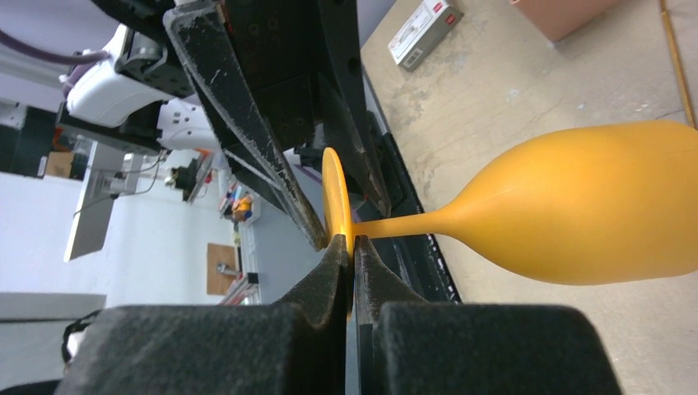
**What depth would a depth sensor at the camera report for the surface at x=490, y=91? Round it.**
about 0.45 m

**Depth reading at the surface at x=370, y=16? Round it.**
about 0.68 m

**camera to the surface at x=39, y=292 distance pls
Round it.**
about 2.08 m

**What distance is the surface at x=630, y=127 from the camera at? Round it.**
about 0.14 m

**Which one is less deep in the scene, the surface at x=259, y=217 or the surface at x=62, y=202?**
the surface at x=259, y=217

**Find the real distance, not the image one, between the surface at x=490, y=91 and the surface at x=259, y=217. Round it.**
about 0.67 m

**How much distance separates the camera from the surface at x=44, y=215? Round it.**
about 2.28 m

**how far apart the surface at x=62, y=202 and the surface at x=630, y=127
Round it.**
about 3.08 m

